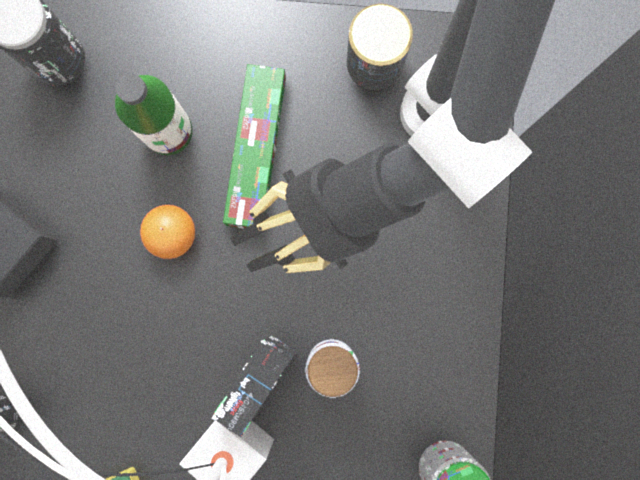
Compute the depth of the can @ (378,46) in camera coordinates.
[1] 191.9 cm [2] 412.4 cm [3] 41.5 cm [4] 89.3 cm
[4] 89.3 cm

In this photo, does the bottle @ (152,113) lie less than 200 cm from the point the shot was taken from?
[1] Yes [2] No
[1] Yes

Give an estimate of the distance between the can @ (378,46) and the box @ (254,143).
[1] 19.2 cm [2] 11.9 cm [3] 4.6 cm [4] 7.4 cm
[1] 19.2 cm

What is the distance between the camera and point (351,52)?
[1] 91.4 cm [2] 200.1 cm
[1] 91.4 cm

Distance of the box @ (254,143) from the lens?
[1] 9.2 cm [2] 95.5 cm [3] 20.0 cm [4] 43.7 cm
[2] 95.5 cm

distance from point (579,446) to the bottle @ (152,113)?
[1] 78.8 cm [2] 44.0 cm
[1] 78.8 cm

